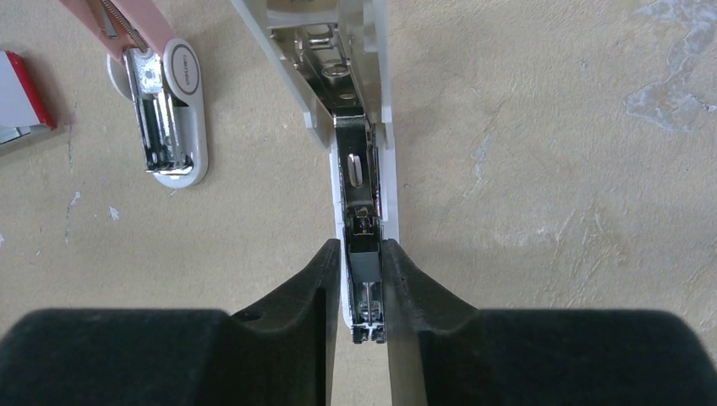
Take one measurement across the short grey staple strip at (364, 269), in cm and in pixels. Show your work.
Real span: about 1.3 cm
Edges: (364, 252), (364, 282)
Span in the image = 282 - 252 = 30 px
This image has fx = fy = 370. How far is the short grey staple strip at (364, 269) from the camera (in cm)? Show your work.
Depth = focal length * real span / span in the image = 370 * 1.3 / 30 = 16.0 cm
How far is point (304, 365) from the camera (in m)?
0.070
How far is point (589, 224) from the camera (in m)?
0.171
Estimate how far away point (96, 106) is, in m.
0.180
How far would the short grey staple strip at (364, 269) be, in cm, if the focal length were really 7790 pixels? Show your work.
Depth = focal length * real span / span in the image = 7790 * 1.3 / 30 = 337.6 cm
